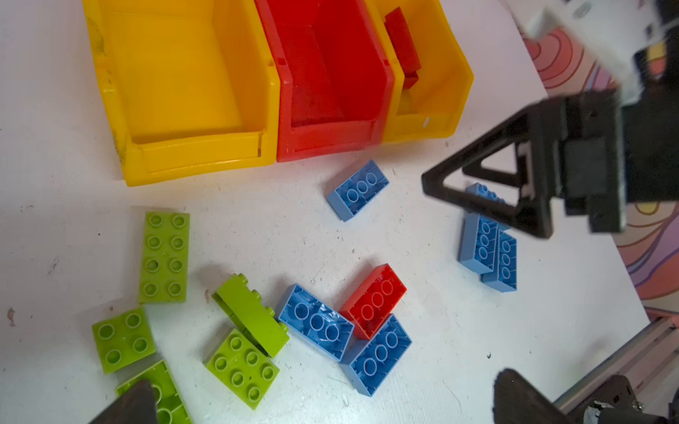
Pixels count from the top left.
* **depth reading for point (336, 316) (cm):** 27.4
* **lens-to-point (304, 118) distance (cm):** 34.2
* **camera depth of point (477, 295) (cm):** 39.1
